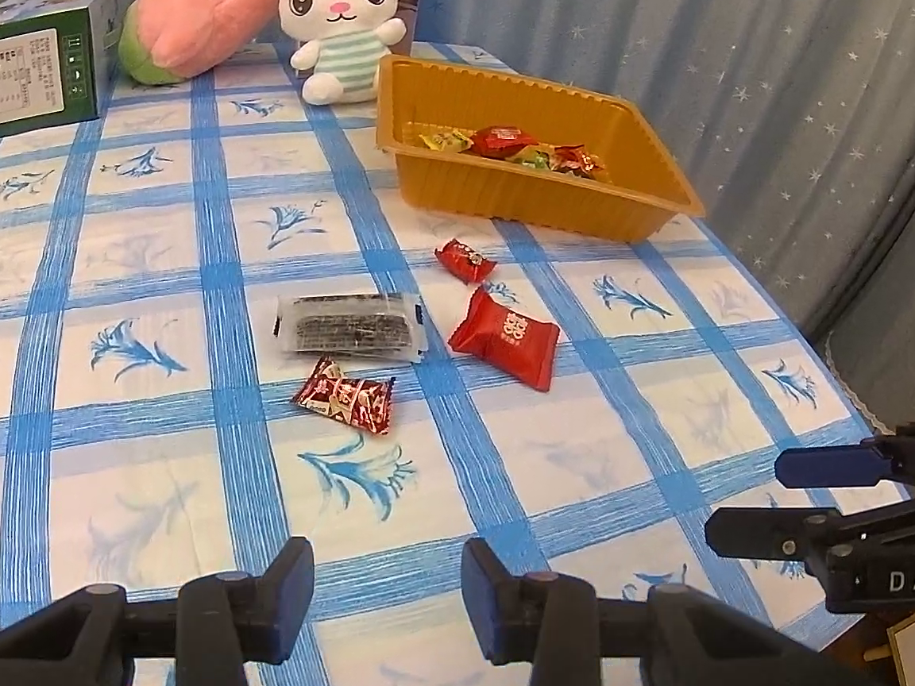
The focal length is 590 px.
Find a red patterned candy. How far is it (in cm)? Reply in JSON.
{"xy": [346, 397], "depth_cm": 31.7}
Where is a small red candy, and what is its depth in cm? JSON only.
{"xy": [465, 260], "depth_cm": 40.3}
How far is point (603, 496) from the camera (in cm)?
31.1
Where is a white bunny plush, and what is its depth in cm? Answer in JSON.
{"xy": [344, 24], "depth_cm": 50.9}
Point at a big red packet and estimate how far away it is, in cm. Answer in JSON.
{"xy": [505, 337], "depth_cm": 34.4}
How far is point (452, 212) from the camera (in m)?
0.46
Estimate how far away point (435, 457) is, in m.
0.31
